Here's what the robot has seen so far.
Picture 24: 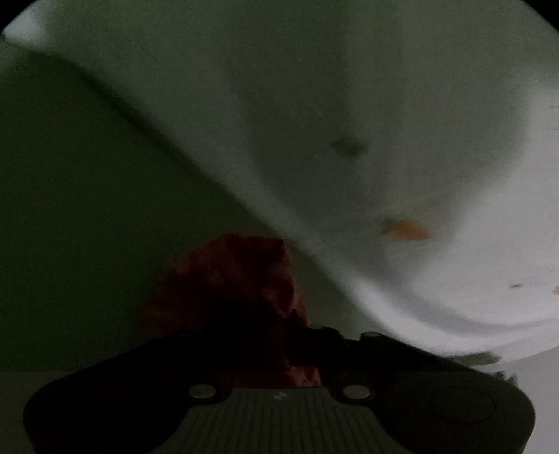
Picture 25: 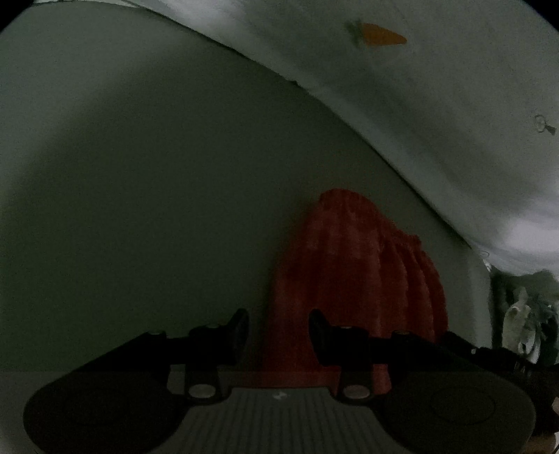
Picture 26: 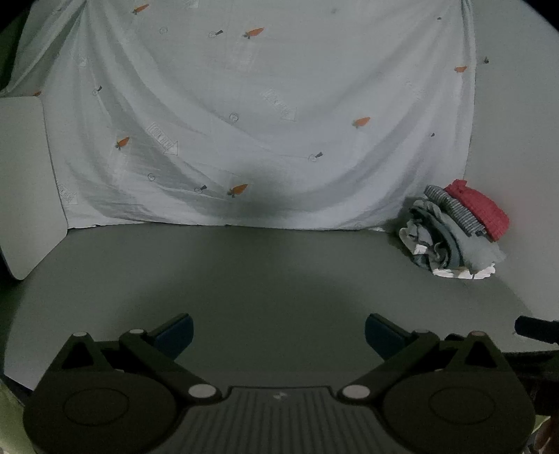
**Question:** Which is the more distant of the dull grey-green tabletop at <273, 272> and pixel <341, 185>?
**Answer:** pixel <341, 185>

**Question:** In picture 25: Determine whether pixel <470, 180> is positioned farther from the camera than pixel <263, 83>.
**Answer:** Yes.

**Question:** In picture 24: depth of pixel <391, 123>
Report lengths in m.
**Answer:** 0.177

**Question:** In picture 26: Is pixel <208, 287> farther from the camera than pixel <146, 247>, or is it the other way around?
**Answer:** pixel <146, 247>

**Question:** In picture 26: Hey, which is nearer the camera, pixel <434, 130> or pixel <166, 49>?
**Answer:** pixel <166, 49>

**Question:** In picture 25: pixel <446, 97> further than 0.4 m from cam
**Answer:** No.

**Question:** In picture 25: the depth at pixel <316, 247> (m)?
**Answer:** 0.169

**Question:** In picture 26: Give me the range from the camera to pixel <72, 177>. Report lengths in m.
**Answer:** 0.678

